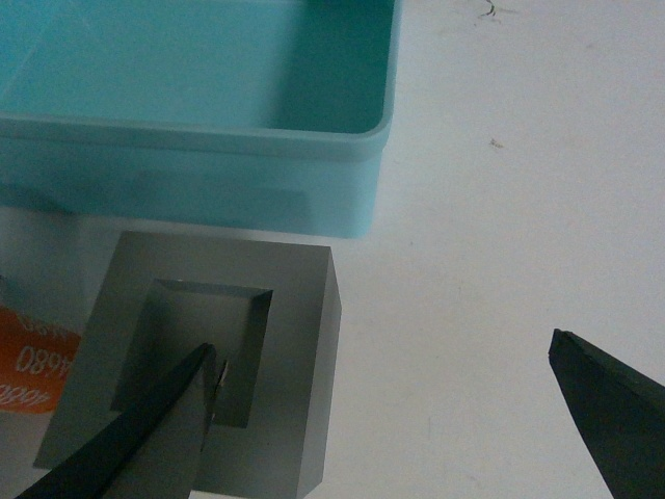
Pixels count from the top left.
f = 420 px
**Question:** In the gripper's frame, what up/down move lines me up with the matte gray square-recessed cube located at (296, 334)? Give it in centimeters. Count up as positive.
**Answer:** -3.2

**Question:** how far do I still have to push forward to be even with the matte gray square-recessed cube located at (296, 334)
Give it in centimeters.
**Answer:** 4.2

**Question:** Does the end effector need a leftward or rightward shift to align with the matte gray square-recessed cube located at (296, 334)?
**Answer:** left

